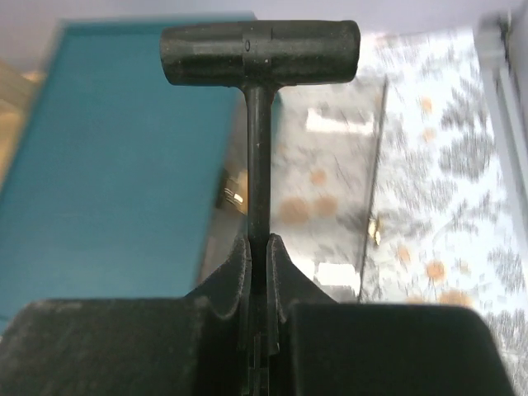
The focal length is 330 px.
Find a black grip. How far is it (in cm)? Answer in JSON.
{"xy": [270, 53], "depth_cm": 11.7}
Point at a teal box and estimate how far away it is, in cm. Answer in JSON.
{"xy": [109, 193], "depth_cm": 28.7}
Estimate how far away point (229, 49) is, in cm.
11.8
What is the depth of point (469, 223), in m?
0.361
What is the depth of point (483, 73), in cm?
40.6
